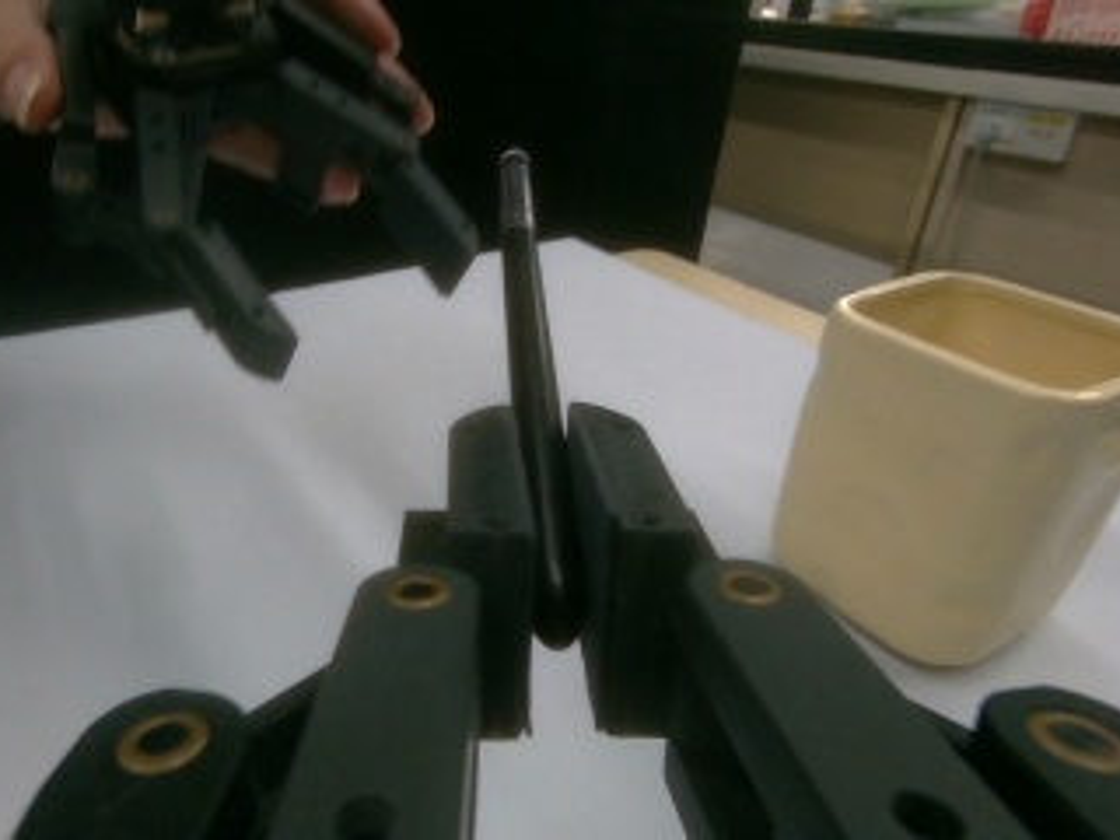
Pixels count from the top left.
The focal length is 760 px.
### Give the true size of the cream square cup located at 988,400 along its longest axis. (in cm)
approximately 13.4 centimeters

### Find the depth of the cream square cup located at 988,400. (in cm)
approximately 20.8 centimeters

